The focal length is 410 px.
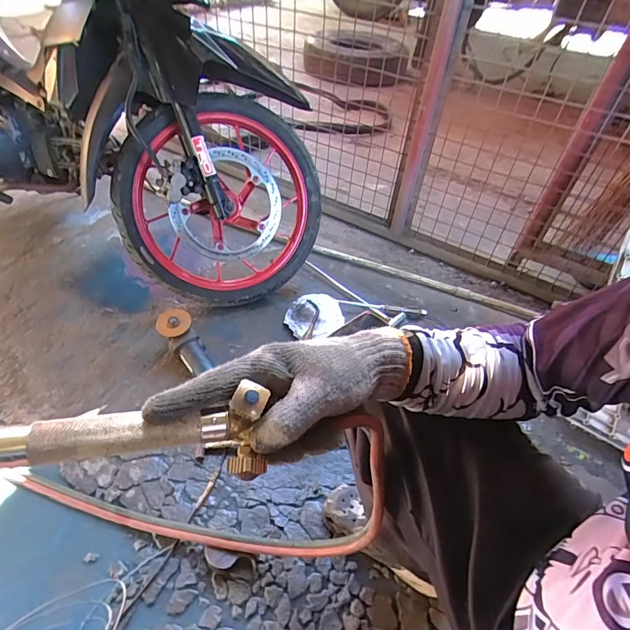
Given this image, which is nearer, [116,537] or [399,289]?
[116,537]

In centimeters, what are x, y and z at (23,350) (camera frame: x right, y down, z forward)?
(-74.5, 9.0, 103.4)

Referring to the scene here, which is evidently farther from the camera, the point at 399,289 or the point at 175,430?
the point at 399,289

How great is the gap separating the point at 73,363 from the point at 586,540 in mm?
1071

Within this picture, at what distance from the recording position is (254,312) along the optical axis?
3.925 ft

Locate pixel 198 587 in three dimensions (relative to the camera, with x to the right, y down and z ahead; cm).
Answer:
(-20.1, 47.3, 70.4)

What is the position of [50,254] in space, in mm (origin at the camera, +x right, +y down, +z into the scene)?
(-849, -194, 1302)

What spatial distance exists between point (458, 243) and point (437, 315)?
33.0cm

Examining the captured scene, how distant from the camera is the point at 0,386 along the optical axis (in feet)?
3.176

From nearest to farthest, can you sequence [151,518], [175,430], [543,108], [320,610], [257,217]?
1. [175,430]
2. [320,610]
3. [151,518]
4. [543,108]
5. [257,217]

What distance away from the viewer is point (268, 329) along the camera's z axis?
1.159 m

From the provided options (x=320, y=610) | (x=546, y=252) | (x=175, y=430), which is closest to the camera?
(x=175, y=430)

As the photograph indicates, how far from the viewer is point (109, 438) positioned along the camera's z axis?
0.263m

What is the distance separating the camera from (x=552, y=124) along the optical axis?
1.092 m

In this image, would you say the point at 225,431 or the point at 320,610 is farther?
the point at 320,610

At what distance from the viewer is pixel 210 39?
0.963 m

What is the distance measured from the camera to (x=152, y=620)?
2.184 feet

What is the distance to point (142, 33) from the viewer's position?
888mm

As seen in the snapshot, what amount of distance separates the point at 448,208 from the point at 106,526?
131.7cm

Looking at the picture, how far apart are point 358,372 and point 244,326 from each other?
2.905ft

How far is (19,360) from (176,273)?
43.8 centimetres

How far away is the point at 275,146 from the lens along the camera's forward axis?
112.7 centimetres

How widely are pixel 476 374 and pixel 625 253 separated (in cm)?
90.3
